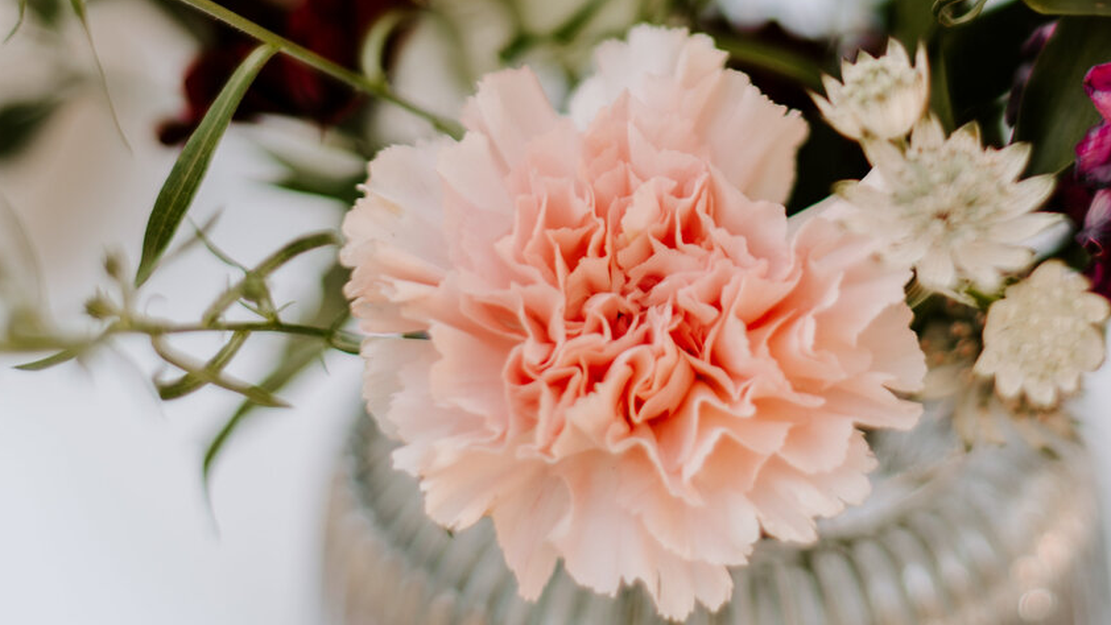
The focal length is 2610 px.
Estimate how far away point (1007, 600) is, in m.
0.42
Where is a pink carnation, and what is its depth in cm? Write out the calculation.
Pixel: (626, 327)
Opposite edges: (393, 147), (839, 506)
Span in pixels = sqrt((839 - 393)**2 + (506 - 147)**2) = 573 px
Physical span ~ 7.2 cm
Depth = focal length * physical span / span in pixels = 2610 * 7.2 / 573 = 32.8 cm
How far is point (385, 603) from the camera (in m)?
0.42
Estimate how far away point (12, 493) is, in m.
0.55
